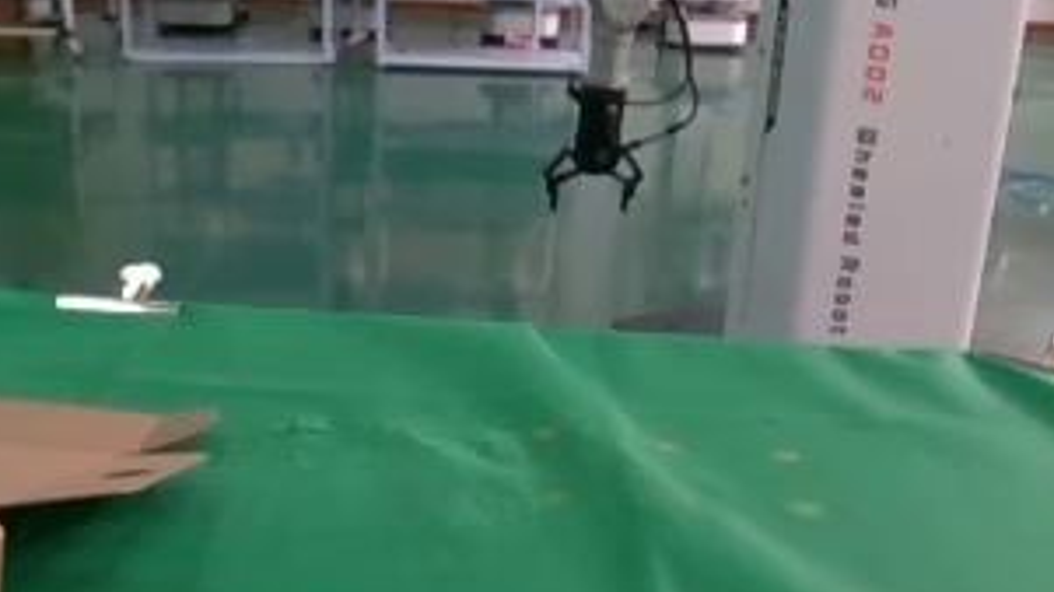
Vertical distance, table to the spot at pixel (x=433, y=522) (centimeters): 0.0
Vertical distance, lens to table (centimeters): 25.9
